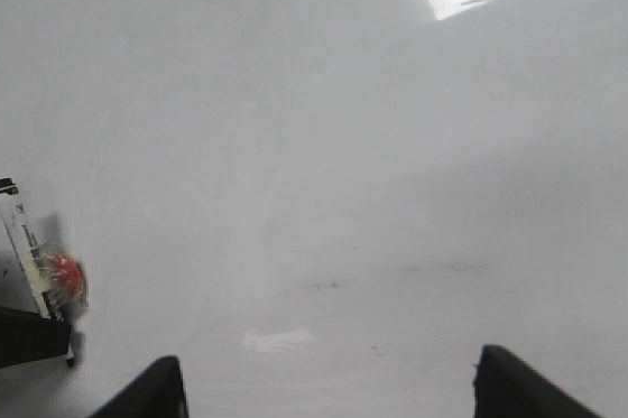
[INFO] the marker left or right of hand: left
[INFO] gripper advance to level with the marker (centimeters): 26.0
